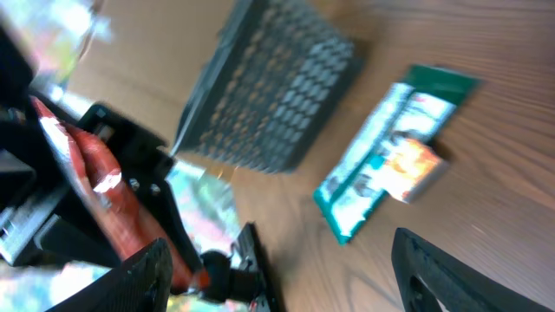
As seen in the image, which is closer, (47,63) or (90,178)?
(90,178)

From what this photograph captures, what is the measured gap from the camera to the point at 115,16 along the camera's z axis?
819 mm

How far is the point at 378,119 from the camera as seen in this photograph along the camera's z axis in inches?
18.92

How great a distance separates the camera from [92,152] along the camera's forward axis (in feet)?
0.489

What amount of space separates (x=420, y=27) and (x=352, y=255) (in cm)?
41.0

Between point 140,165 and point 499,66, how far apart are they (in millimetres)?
416

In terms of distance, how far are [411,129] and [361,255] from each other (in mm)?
198

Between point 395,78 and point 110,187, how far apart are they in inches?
19.30

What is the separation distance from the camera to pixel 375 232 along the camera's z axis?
0.411 metres

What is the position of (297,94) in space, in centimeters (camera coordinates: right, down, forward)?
(4.6, -12.5, 58.0)

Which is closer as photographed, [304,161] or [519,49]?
[519,49]

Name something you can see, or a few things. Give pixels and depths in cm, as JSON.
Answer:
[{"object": "packet", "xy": [90, 187], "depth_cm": 14.4}]

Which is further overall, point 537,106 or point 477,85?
point 477,85

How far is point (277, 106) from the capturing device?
58.1 centimetres

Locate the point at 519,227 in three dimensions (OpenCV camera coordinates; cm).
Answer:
(23.4, 7.0, 26.7)

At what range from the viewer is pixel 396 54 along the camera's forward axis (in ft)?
1.717

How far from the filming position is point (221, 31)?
2.468 feet

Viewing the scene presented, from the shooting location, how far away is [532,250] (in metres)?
0.253
